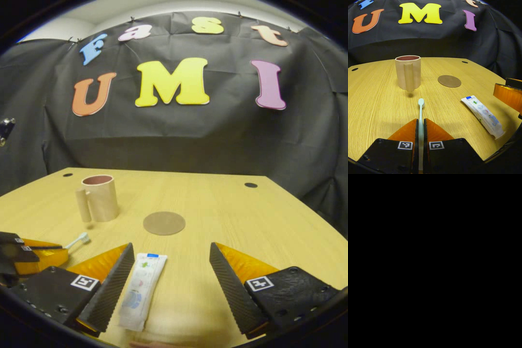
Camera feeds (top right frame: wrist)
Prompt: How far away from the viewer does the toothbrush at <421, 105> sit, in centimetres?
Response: Approximately 17.5 cm.

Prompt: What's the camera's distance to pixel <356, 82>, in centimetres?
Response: Approximately 23.0 cm.

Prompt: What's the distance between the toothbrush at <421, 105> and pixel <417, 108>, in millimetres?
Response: Approximately 18 mm.

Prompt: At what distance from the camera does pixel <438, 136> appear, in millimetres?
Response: Approximately 89 mm.

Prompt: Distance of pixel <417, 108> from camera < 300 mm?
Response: Yes.

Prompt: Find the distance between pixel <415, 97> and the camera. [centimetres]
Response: Approximately 21.5 cm.

